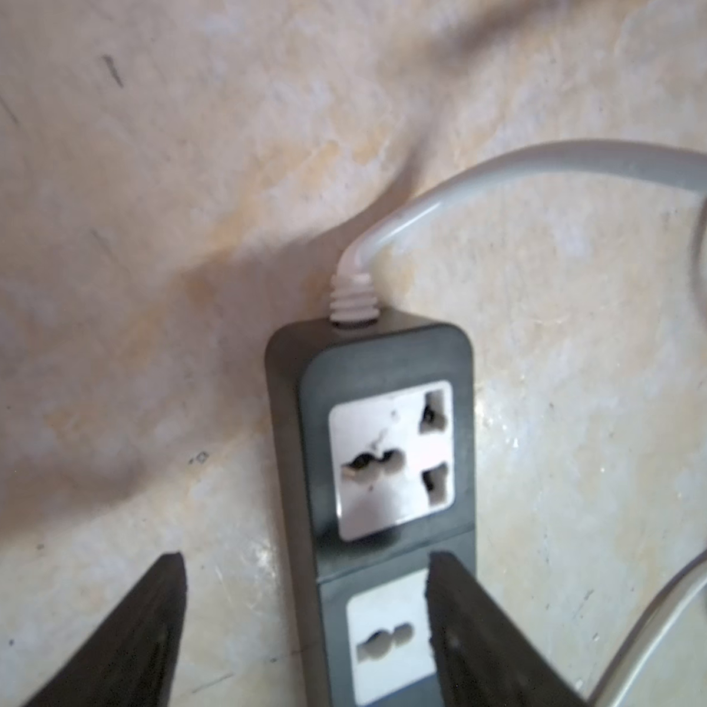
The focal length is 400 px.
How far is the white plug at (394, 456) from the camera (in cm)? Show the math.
Physical span ≈ 3.3 cm
Opposite edges: (388, 393), (401, 523)
Span in pixels = √((401 - 388)² + (523 - 393)²) = 131 px
Distance from the camera = focal length × physical span / span in pixels = 400 × 3.3 / 131 = 10.1 cm
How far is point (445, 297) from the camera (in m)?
0.135
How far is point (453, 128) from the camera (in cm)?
12.6
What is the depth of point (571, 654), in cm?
18.9
